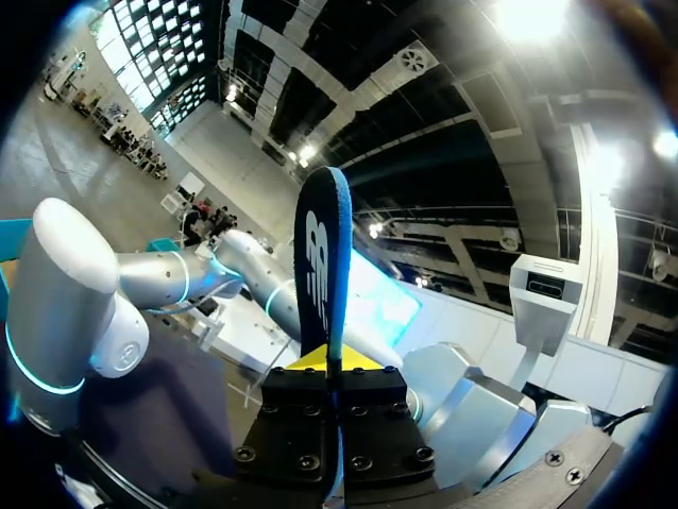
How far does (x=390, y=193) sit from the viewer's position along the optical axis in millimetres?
6354

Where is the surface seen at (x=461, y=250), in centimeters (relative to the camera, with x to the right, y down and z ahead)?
(360.7, -14.0, 591.9)

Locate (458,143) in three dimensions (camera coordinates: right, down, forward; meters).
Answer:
(2.491, -2.316, 3.801)

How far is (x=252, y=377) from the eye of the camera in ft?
7.37

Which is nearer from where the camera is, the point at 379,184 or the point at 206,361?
the point at 206,361

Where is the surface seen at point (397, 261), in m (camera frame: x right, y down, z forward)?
(2.128, 0.264, 7.929)

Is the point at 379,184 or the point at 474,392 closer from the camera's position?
the point at 474,392

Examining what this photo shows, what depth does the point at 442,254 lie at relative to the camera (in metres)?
6.63

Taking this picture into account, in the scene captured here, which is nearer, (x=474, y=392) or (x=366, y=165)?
(x=474, y=392)

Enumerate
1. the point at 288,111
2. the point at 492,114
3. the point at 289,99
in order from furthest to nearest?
the point at 288,111 → the point at 289,99 → the point at 492,114

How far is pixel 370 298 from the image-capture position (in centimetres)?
197.4

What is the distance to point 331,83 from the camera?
4197mm

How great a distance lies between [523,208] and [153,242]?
19.238 feet

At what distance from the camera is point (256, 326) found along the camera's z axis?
3.50 metres

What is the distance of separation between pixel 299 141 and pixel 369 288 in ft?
21.27

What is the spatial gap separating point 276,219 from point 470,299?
281.49 inches

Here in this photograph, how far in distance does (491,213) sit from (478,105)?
8.394 feet

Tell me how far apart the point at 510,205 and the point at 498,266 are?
210.3cm

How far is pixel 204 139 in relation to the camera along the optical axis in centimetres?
608.9

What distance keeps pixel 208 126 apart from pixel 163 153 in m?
1.90

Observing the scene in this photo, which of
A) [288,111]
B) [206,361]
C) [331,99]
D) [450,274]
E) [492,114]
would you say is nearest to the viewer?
[206,361]

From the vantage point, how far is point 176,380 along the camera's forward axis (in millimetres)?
522

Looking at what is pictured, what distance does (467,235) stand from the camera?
17.864ft
